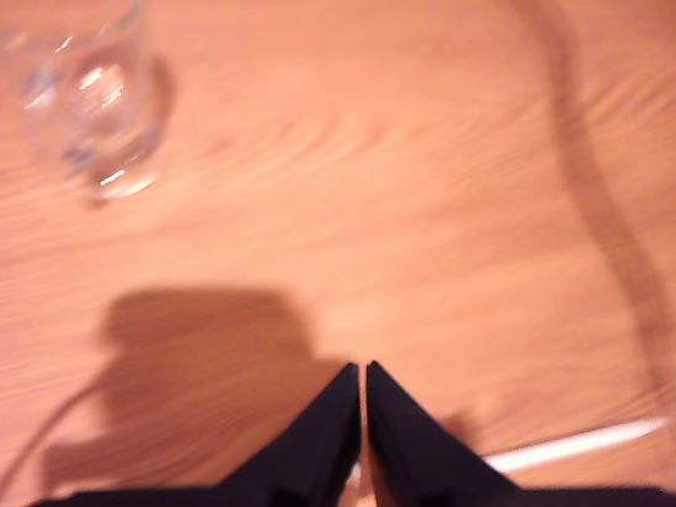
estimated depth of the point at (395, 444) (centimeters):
9.0
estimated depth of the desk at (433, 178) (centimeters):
32.6
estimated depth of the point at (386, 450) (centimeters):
9.5
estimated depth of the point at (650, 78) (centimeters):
40.0
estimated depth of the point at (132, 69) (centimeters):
22.0
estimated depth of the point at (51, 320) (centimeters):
25.2
